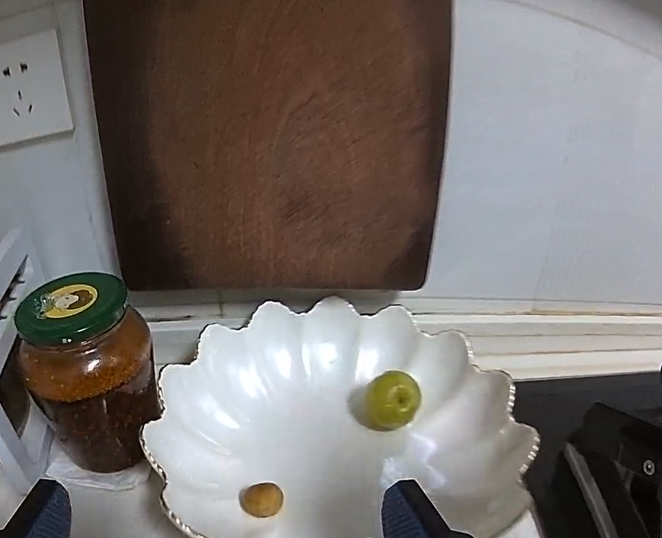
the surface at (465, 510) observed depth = 29.9 centimeters
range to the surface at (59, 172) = 34.7 centimeters
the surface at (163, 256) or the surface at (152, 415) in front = The surface at (152, 415)
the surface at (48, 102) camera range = 31.3 centimeters
